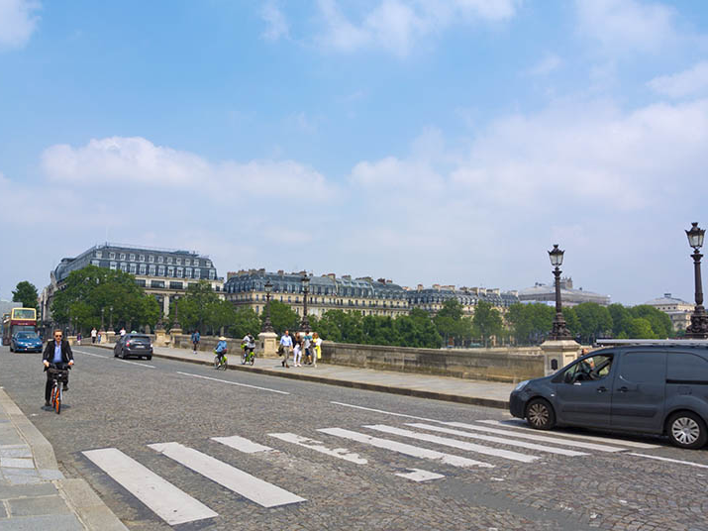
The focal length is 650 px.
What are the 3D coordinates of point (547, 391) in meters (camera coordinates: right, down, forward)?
(3.43, 2.25, 11.56)

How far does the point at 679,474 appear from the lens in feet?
25.2

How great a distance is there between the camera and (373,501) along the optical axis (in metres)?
6.28

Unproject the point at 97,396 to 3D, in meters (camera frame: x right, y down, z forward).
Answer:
(-6.44, 3.30, 16.13)

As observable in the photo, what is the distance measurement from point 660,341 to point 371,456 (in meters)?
5.50

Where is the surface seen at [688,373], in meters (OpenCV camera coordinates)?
(5.10, 1.66, 9.95)

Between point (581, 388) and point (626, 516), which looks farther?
point (581, 388)

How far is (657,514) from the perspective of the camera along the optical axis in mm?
5881

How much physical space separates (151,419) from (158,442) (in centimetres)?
257

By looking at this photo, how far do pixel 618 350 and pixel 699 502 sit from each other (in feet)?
15.9

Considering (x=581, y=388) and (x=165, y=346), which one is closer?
(x=581, y=388)

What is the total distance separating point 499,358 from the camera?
2098 cm

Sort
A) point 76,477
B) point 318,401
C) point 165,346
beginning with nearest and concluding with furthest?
point 76,477
point 318,401
point 165,346

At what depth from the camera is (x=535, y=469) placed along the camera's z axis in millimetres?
7864

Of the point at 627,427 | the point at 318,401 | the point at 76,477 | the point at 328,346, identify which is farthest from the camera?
the point at 328,346

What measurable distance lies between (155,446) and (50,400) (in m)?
5.64

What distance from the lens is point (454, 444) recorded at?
9.64 meters

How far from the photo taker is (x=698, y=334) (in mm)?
20127

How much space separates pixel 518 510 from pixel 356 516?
1.50 metres

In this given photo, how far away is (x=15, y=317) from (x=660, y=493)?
59360 mm

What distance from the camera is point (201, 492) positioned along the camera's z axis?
21.9 ft

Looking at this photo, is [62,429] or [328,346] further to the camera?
[328,346]

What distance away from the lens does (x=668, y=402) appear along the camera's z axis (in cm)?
999
